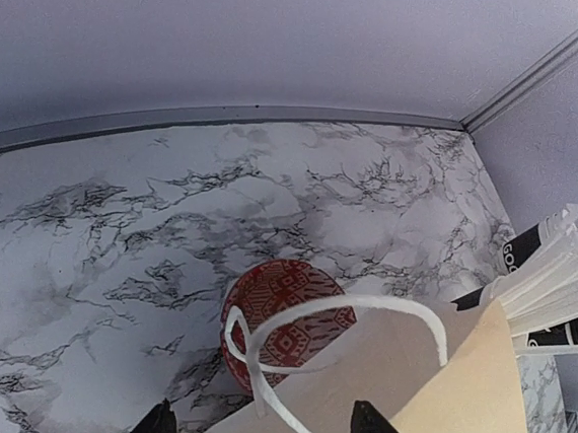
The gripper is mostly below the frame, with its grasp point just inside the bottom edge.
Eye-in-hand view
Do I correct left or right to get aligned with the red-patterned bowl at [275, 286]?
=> Right
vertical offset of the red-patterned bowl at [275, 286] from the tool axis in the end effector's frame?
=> Down 2.7 inches
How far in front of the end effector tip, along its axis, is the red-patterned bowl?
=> 7.4 inches
